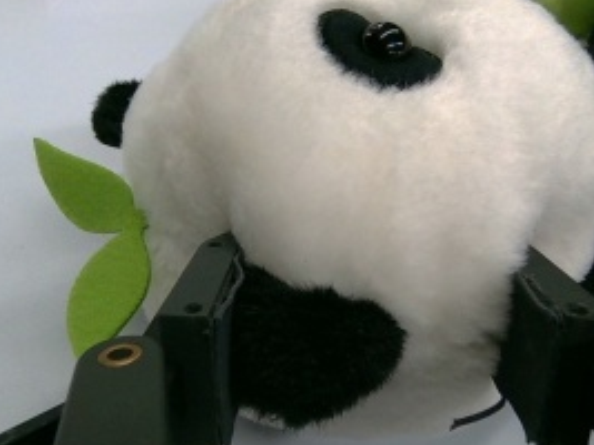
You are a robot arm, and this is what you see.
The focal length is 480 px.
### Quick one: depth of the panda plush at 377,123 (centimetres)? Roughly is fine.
11cm.

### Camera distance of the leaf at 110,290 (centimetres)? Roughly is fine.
12cm.

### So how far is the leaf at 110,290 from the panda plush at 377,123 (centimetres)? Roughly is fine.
8cm.

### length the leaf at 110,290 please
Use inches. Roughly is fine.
1in.

